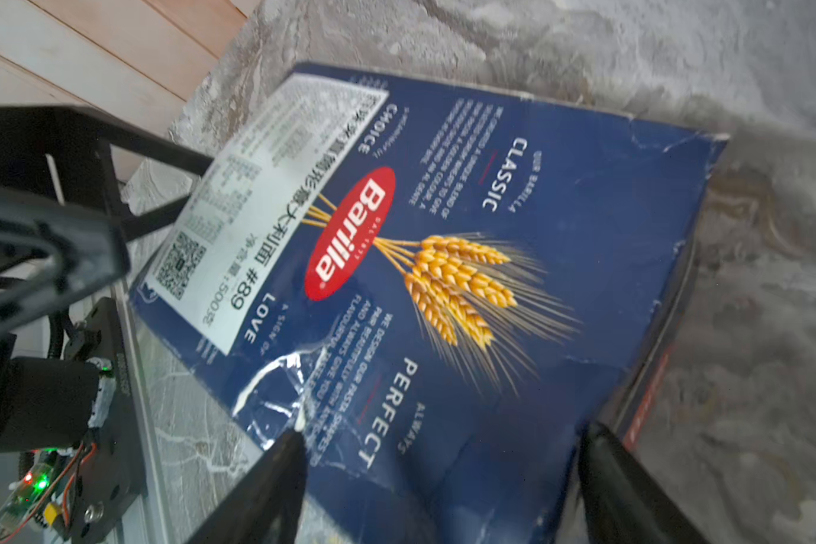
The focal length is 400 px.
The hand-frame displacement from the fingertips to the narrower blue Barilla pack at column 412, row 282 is 1.0cm left, 1.5cm up and 4.5cm forward.
